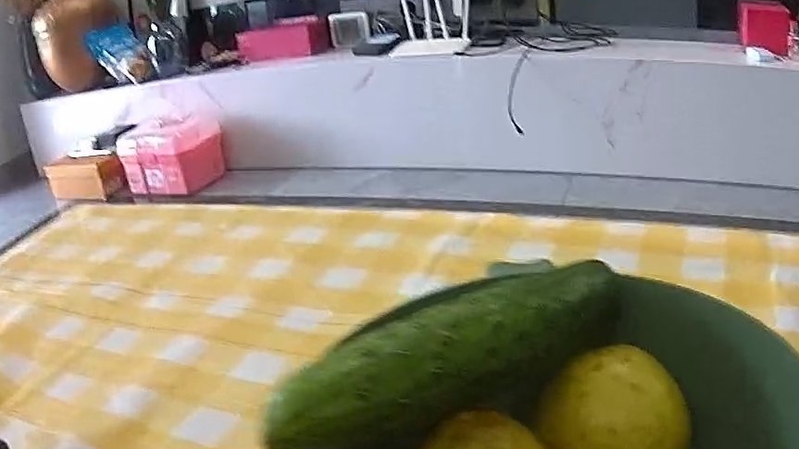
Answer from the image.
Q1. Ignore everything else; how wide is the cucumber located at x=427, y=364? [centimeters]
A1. approximately 4.1 cm

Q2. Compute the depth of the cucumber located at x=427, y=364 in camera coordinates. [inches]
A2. approximately 9.1 in

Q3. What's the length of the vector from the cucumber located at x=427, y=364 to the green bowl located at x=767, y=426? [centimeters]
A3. approximately 13.4 cm

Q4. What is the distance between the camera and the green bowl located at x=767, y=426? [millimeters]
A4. approximately 250 mm

